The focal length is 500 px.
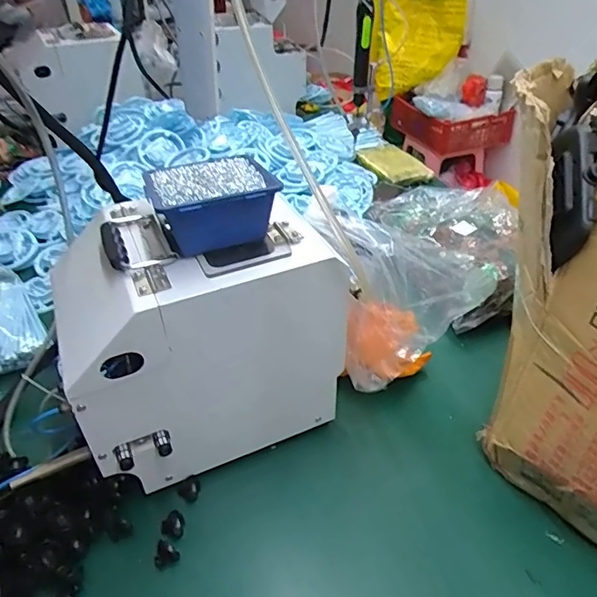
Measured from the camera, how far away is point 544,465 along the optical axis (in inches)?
20.73

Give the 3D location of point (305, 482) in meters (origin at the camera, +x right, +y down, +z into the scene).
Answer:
(0.009, 0.236, 0.643)

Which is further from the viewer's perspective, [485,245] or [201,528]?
[485,245]

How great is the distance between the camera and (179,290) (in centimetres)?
46.8

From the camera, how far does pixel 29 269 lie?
1.022 meters

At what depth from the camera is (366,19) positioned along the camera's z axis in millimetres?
1119

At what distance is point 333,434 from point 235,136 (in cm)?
82.0

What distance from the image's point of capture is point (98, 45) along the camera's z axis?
139.4 centimetres

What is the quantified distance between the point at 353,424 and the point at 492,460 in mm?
182

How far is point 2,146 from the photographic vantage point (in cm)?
135.4

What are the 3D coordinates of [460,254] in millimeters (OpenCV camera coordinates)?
(279, -76, 863)

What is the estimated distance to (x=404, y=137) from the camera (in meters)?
2.647

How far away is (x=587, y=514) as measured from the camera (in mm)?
522

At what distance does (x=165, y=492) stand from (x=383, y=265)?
14.92 inches

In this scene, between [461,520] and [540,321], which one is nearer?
[540,321]

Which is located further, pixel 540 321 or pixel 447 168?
pixel 447 168

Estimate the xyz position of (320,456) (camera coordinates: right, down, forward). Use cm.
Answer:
(3.0, 21.1, 67.0)

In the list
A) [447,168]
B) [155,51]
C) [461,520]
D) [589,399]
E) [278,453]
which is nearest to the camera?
[589,399]

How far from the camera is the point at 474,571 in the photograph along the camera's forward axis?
1.773ft

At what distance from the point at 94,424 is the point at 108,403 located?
0.031 metres

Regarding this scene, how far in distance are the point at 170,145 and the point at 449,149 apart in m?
1.594

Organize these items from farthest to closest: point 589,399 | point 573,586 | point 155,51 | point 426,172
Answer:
point 155,51
point 426,172
point 573,586
point 589,399

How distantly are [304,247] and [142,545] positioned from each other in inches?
14.75
